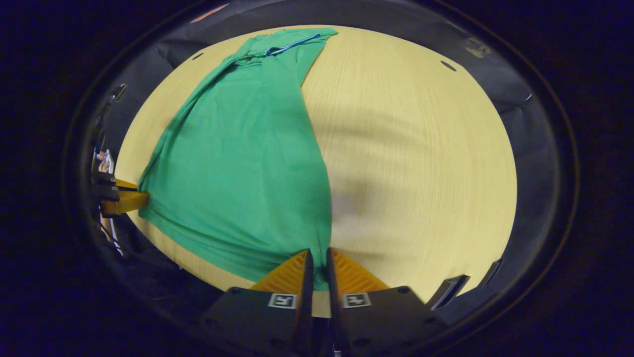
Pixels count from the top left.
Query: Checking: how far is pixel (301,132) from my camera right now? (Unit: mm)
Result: around 143 mm
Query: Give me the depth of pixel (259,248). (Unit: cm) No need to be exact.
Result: around 13 cm
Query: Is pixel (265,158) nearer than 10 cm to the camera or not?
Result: no
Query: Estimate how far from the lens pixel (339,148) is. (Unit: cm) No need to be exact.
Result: around 14 cm
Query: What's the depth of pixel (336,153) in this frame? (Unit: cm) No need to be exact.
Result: around 14 cm
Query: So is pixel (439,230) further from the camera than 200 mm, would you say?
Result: no
